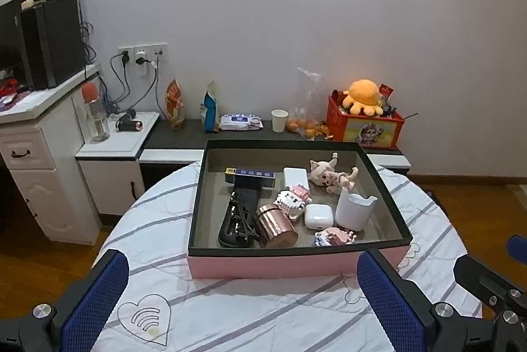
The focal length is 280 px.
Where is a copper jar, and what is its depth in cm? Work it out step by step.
Location: (276, 224)
Edges: (260, 232), (291, 221)
Size in the image = sqrt((291 - 260)^2 + (232 - 221)^2) = 33 px
Physical size ≈ 4.0 cm
Distance = focal length * physical size / size in the image = 280 * 4.0 / 33 = 33.9 cm
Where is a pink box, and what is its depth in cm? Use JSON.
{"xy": [292, 267], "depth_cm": 31.2}
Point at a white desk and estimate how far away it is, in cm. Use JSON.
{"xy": [23, 128], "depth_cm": 78.0}
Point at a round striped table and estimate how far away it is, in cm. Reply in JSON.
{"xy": [247, 348], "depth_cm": 25.1}
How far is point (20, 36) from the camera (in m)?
0.745
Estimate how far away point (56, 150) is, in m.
0.903
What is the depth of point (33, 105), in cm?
77.0
